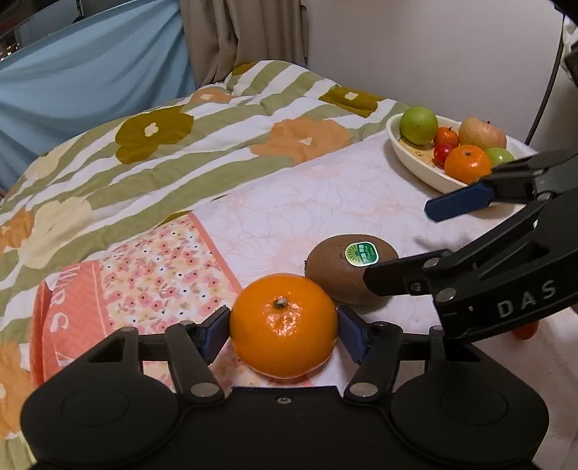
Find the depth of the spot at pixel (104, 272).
approximately 206 mm
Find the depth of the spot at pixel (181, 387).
approximately 63 mm
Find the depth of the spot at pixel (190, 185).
approximately 567 mm
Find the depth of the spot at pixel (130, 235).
approximately 510 mm
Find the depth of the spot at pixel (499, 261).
approximately 64 mm
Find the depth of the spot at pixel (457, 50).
approximately 621 mm
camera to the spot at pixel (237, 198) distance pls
approximately 266 mm
